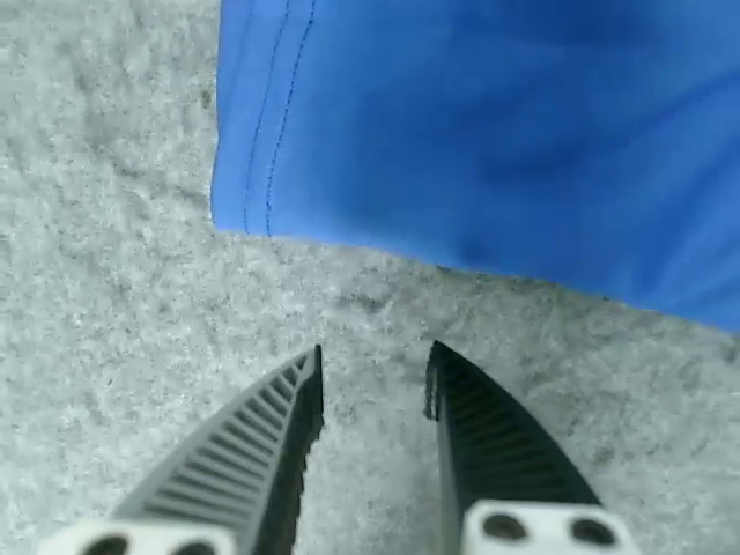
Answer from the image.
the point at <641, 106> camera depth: 16.2 centimetres
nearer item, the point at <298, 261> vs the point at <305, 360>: The point at <305, 360>
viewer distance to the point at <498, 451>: 9.3 centimetres
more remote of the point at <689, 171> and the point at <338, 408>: The point at <338, 408>
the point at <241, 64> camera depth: 15.5 centimetres
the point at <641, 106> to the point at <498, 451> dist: 12.5 centimetres
